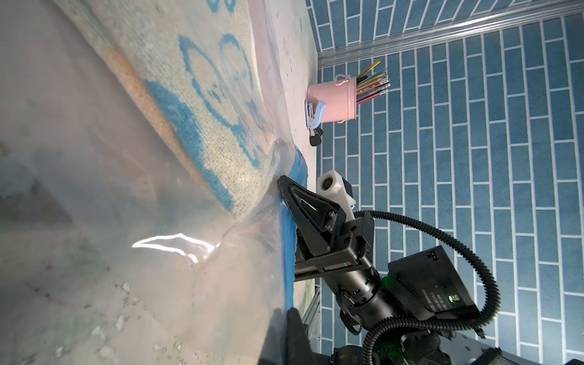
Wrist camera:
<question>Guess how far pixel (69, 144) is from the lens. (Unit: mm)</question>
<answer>Roughly 79 mm.</answer>
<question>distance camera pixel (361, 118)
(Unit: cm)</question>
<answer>Somewhere near 66.8 cm.</answer>
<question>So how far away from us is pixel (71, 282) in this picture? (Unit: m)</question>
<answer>It's roughly 0.083 m from the lens.</answer>
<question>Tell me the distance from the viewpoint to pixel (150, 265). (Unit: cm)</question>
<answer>11.4 cm from the camera.</answer>
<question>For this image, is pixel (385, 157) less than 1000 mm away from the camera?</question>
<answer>yes</answer>
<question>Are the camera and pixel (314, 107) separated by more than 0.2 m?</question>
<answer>yes</answer>
